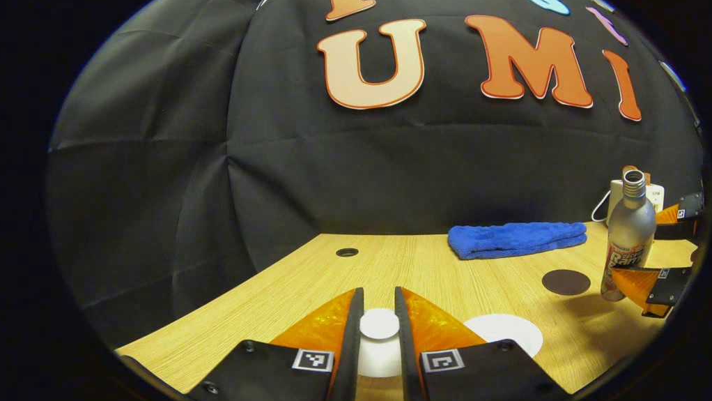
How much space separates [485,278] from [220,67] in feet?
3.175

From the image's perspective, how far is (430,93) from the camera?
1.563 feet

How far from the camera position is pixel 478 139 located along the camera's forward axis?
0.472 meters

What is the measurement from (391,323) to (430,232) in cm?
53.2

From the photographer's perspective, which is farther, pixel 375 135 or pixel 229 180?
pixel 229 180

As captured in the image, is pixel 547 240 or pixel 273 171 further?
pixel 273 171

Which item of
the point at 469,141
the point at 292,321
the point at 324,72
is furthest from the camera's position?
the point at 324,72

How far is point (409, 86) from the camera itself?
48.8 cm

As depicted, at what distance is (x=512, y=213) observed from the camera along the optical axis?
0.497m

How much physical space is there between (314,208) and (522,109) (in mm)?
661

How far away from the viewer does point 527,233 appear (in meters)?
0.414

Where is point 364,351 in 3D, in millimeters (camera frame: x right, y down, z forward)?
(2, 79, 82)

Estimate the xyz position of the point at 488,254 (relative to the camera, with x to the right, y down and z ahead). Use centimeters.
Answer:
(28.1, 13.5, 40.4)

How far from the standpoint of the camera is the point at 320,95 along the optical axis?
56.6cm

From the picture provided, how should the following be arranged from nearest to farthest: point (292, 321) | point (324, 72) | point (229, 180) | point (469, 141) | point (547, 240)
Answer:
point (292, 321) → point (547, 240) → point (469, 141) → point (324, 72) → point (229, 180)

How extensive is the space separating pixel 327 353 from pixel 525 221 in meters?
0.638

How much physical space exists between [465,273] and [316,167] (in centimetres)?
48.7

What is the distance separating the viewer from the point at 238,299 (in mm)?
304

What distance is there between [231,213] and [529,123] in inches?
35.46

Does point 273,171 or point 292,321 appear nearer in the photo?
point 292,321

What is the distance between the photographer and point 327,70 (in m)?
0.538

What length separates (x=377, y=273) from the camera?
0.419 m

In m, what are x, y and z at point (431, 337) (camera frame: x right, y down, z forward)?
(0.033, 0.073, 0.081)
